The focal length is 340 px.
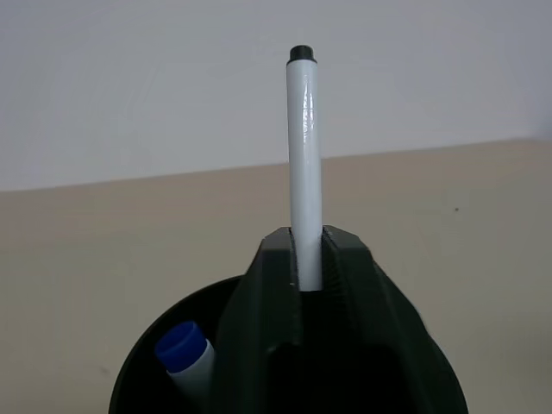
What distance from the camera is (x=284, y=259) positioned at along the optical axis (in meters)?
0.072

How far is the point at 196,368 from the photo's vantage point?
0.380 feet

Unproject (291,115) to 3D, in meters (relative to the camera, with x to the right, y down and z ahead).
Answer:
(0.004, -0.026, 0.094)

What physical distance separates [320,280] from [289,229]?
2.0 centimetres

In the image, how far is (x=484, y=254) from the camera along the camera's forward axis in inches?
13.46

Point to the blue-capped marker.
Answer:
[182,351]

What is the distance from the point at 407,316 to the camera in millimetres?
64

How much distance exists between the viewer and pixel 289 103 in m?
0.096

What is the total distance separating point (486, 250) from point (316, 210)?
1.095ft

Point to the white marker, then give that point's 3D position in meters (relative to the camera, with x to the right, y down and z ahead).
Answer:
(302, 164), at (0.007, -0.012, 0.091)

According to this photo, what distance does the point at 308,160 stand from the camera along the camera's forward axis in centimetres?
9.1

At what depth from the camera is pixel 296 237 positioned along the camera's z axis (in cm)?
9.0

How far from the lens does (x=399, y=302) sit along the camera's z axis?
0.065m

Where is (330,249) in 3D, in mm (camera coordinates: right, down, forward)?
(12, 9, 78)
